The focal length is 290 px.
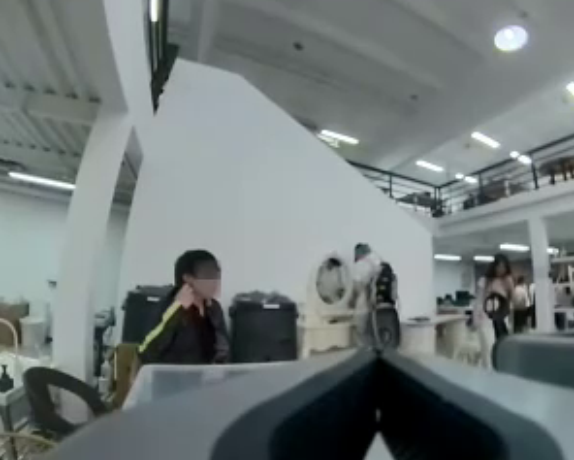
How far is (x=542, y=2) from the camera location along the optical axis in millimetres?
3028

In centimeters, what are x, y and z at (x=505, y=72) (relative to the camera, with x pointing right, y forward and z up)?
(479.2, 483.9, 365.0)

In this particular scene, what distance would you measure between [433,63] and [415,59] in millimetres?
428

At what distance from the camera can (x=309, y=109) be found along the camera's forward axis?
7.881 m

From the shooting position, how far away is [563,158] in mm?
3716

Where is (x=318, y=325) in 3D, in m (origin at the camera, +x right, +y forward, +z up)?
(0.302, 2.959, -0.984)

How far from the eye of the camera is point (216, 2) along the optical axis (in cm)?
451.9

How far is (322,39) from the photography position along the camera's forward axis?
18.111 ft

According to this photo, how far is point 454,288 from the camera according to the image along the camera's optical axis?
8709mm

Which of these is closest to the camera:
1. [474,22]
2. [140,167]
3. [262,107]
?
[140,167]

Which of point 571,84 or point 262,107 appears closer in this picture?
point 262,107

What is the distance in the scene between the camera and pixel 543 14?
126.31 inches

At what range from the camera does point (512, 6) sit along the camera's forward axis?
3423mm

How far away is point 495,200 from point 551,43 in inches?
146.58

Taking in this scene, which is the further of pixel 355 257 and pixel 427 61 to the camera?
pixel 427 61

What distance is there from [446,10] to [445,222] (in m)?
4.524

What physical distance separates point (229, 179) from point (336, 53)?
450.7 cm

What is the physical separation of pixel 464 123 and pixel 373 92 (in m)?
2.799

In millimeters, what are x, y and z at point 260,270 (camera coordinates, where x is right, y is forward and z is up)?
(-287, 3216, -438)

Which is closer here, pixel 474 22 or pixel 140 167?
pixel 140 167

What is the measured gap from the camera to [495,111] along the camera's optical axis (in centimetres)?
585.1

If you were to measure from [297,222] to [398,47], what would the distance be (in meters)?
4.770

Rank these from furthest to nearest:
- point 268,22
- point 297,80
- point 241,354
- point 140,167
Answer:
1. point 297,80
2. point 268,22
3. point 140,167
4. point 241,354
